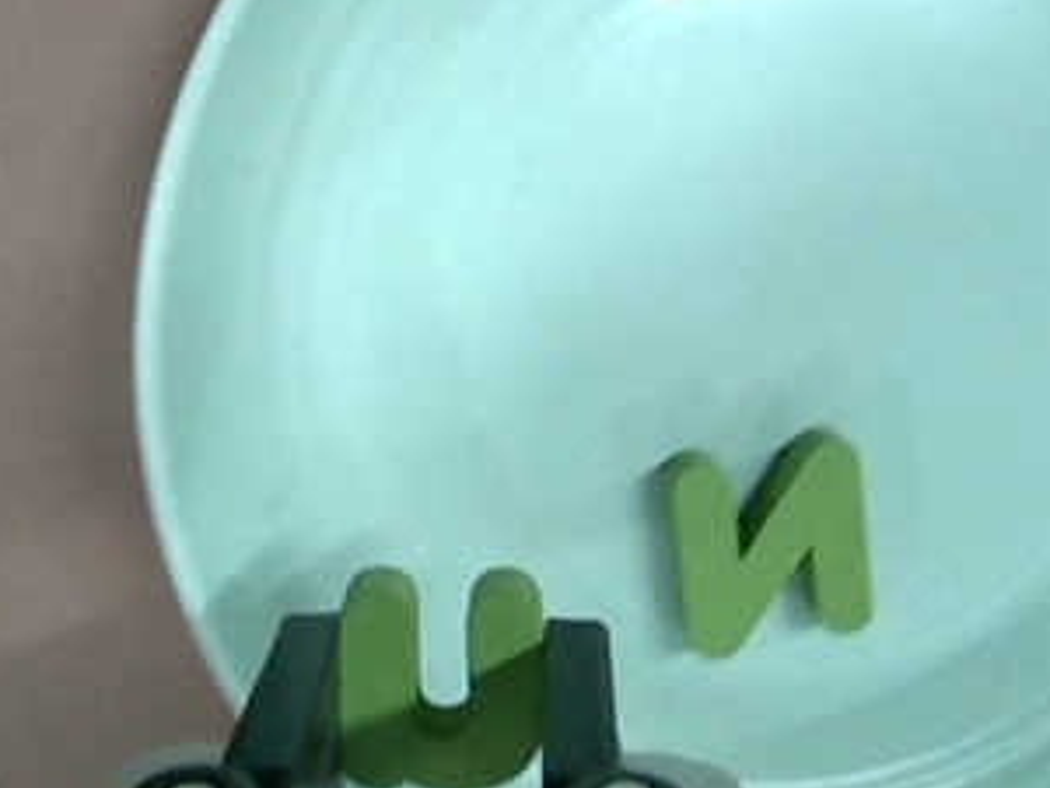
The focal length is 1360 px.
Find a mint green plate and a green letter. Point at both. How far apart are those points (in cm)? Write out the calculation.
Mint green plate: at (869, 19), depth: about 20.1 cm
Green letter: at (806, 516), depth: about 20.6 cm
Gap across the image: about 7.5 cm
Depth gap = 20.6 - 20.1 = 0.5 cm
Straight-line distance = sqrt(gap across the image^2 + depth gap^2) = sqrt(7.5^2 + 0.5^2) = 7.5 cm
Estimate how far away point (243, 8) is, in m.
0.17
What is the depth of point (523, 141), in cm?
19.7
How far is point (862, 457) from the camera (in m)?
0.21
